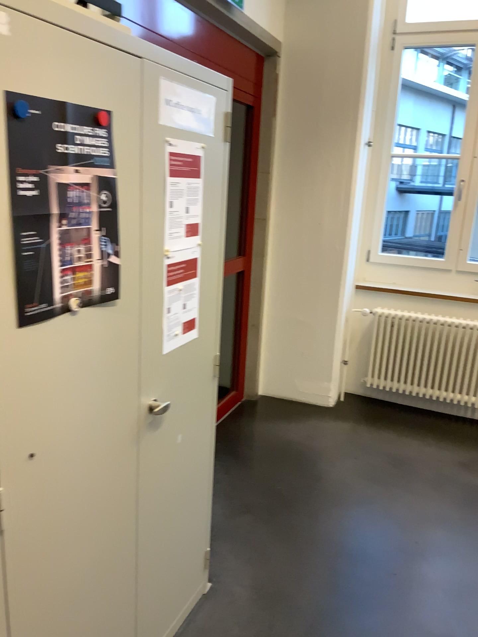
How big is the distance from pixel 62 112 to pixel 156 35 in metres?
1.47

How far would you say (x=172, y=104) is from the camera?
137 centimetres

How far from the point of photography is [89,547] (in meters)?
1.32

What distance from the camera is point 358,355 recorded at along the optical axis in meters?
4.03

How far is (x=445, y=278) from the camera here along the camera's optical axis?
3.90 meters

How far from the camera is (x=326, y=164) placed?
140 inches

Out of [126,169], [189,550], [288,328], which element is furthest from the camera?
[288,328]

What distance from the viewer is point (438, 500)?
2828mm

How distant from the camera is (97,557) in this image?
1.36 m

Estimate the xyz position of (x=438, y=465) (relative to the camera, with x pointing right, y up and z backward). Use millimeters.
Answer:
(1204, -926, -3189)

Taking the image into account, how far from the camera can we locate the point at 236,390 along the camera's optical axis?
3.86 meters

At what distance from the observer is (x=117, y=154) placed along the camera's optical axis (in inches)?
46.3

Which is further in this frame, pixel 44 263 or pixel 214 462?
pixel 214 462

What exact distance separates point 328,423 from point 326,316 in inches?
29.5

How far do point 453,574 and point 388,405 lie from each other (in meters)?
1.83

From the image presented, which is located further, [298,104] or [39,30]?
[298,104]

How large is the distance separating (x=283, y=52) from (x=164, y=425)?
282 cm

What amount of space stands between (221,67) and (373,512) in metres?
2.45

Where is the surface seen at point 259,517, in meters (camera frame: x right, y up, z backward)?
(0.10, -1.00, -2.58)

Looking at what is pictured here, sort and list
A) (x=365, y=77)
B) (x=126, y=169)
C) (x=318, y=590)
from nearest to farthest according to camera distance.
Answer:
(x=126, y=169) < (x=318, y=590) < (x=365, y=77)

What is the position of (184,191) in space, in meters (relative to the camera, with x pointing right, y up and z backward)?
(-0.15, 0.34, -1.51)

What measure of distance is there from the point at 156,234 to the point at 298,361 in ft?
8.88
